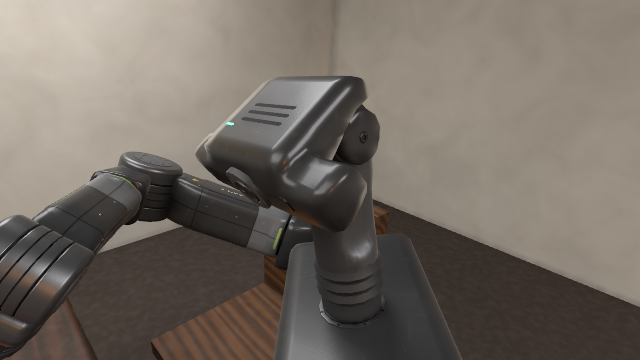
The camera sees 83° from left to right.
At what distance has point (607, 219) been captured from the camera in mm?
2136

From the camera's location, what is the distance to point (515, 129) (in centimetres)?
238.3

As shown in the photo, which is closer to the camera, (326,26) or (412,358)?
(412,358)

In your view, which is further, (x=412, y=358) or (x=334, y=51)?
(x=334, y=51)

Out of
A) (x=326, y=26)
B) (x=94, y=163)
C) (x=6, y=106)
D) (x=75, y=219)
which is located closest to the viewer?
(x=75, y=219)

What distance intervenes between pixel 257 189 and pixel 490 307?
86.69 inches

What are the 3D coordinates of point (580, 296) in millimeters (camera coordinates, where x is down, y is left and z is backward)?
(707, -1581, -2187)

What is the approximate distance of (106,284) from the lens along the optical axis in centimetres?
209.9

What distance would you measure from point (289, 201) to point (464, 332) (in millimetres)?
1981

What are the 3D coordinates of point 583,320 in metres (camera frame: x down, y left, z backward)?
(0.777, -1.458, -1.993)

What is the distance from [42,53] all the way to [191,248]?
1.405m

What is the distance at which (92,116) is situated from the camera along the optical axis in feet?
7.005

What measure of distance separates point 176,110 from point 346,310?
8.014 feet

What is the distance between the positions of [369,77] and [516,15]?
119.6 centimetres

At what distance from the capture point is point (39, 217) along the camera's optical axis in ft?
1.071

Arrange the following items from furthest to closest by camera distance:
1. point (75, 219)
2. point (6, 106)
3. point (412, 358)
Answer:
point (6, 106) > point (75, 219) > point (412, 358)

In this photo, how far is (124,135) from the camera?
7.512ft

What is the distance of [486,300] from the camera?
211.5cm

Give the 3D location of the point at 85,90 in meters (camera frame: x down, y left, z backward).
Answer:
(-0.515, 1.349, -2.073)

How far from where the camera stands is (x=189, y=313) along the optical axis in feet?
6.270

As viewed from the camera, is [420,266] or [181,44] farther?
[181,44]

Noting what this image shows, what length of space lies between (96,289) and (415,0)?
9.357 ft

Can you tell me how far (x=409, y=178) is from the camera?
3.063 meters
